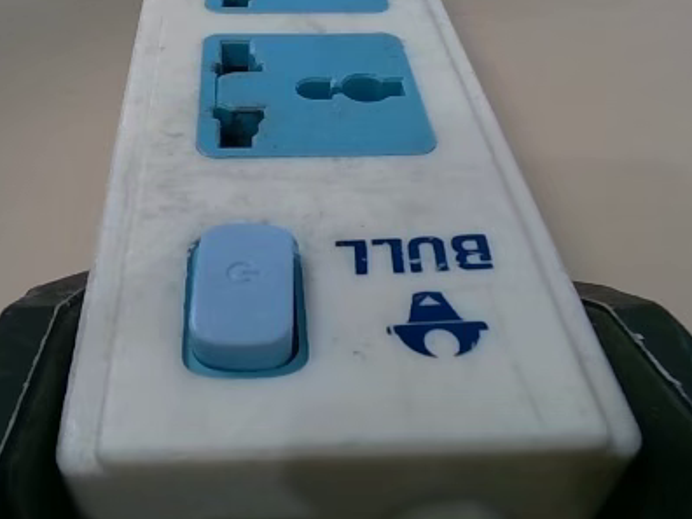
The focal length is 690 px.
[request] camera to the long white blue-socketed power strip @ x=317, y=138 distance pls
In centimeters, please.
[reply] 9.2 centimeters, roughly.
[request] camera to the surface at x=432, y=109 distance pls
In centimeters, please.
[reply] 10.0 centimeters, roughly.
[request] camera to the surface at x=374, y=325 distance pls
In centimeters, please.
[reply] 7.1 centimeters, roughly.
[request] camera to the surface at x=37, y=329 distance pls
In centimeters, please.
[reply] 6.9 centimeters, roughly.
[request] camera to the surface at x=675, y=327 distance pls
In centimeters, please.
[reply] 7.5 centimeters, roughly.
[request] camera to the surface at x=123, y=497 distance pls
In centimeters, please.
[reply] 6.2 centimeters, roughly.
